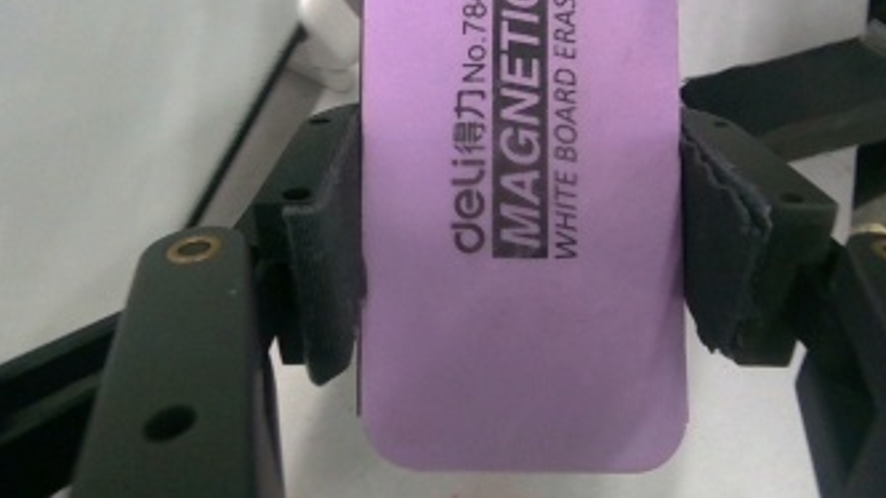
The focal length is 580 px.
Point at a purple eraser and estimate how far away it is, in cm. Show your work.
Location: (525, 379)
Endpoints: (365, 178), (679, 178)
Apparent span = 679 − 365 = 314 px
Actual span ≈ 5.6 cm
Depth = focal length × actual span ÷ apparent span = 580 × 5.6 ÷ 314 = 10.3 cm
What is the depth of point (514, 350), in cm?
9.9
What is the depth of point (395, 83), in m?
0.10
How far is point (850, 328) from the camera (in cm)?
7.0
